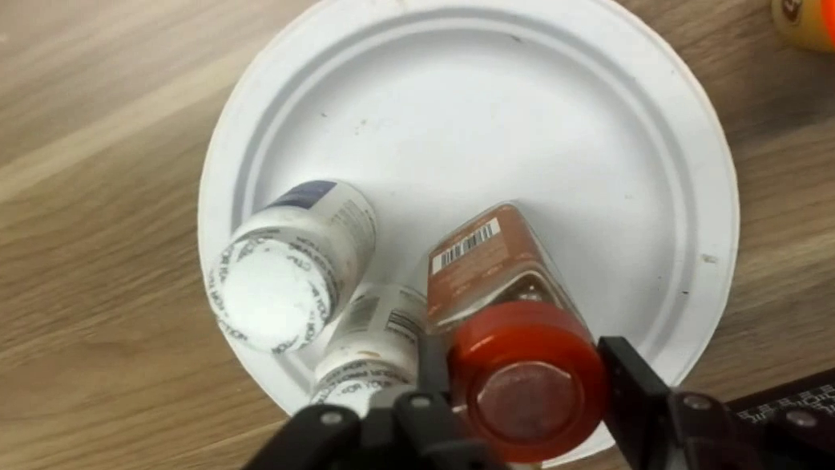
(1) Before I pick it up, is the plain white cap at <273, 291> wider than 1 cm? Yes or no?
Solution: yes
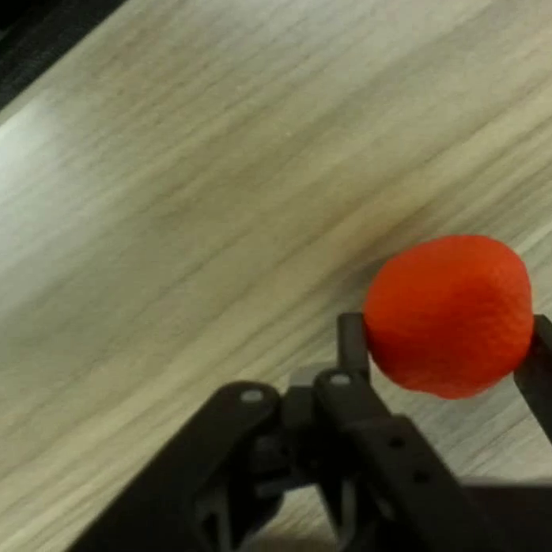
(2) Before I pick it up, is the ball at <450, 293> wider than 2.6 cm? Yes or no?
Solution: yes
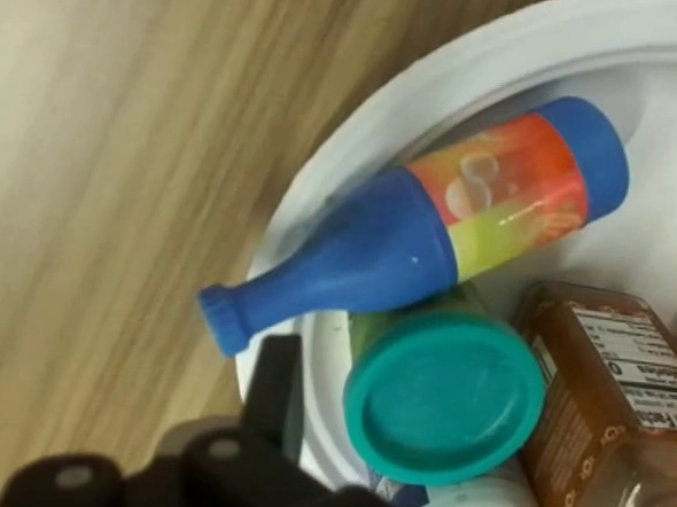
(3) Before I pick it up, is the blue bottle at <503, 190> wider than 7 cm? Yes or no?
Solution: no
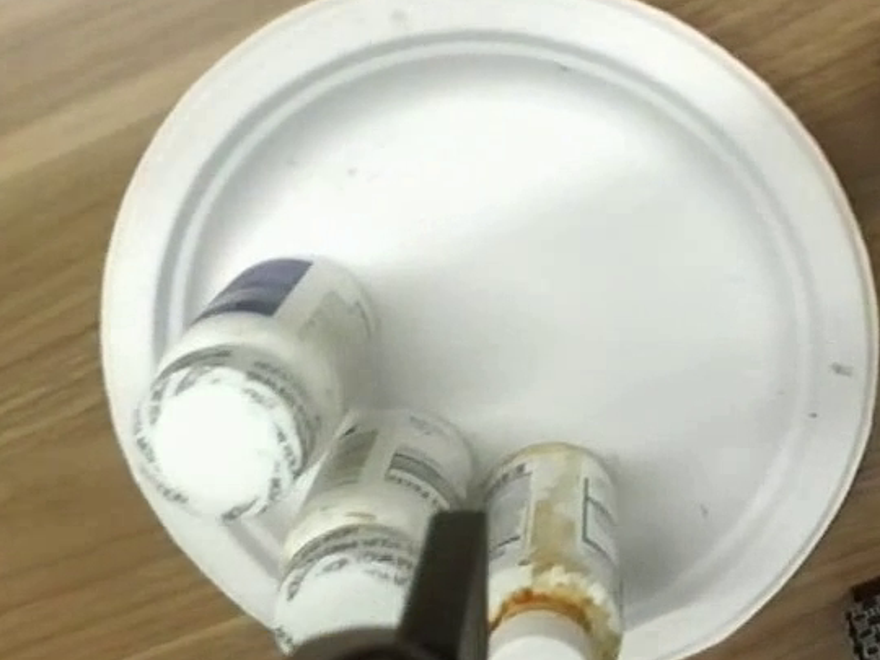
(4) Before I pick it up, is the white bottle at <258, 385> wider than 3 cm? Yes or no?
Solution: yes
